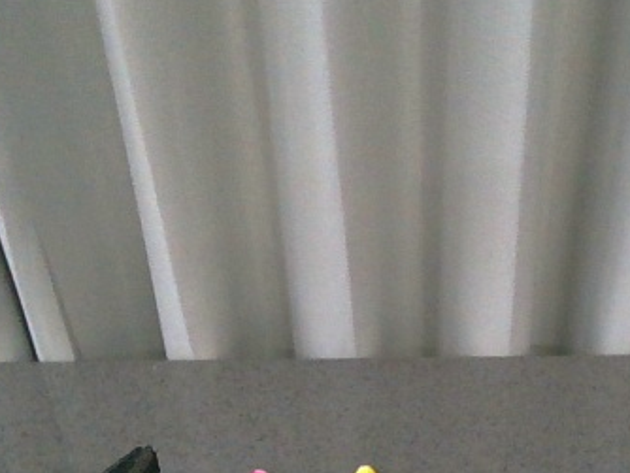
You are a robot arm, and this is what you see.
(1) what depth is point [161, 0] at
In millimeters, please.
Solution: 559 mm.
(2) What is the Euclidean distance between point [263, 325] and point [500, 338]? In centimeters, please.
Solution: 22.7 cm.
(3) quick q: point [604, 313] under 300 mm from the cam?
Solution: No.
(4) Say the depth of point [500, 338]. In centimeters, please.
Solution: 65.2 cm.
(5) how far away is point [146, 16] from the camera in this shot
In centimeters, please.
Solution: 55.1 cm.
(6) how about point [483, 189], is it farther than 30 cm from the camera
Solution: Yes.
